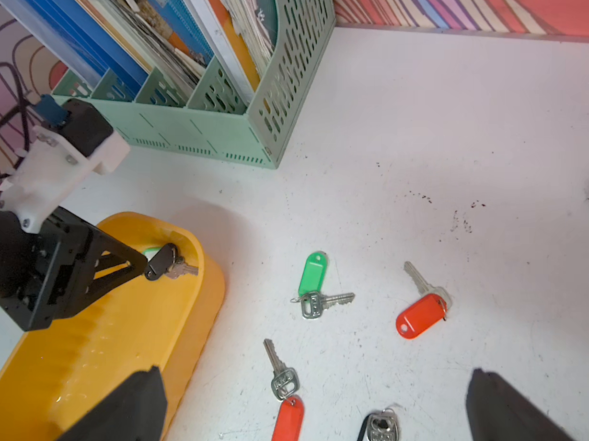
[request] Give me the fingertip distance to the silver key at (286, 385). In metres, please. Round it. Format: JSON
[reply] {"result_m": 0.23}
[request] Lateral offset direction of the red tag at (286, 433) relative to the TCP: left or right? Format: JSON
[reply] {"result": "left"}
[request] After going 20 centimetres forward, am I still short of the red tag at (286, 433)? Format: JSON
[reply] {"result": false}
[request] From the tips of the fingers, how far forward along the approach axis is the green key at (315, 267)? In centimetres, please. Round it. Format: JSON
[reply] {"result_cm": 21}
